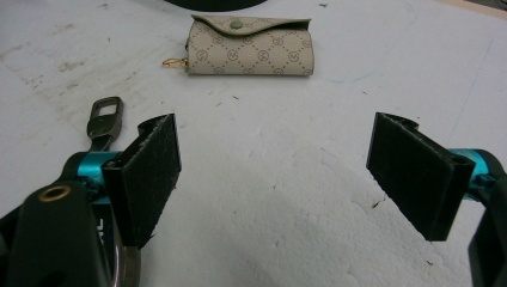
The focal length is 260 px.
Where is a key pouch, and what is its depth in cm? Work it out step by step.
Location: (250, 53)
Edge pixels: (185, 44), (312, 46)
Size in pixels = √((312 − 185)² + (46 − 44)²) = 127 px
Actual size ≈ 10.2 cm
Distance from the camera = focal length × actual size / size in pixels = 260 × 10.2 / 127 = 20.9 cm
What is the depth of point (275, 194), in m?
0.15
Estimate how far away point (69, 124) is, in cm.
18.6
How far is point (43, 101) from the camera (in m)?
0.20
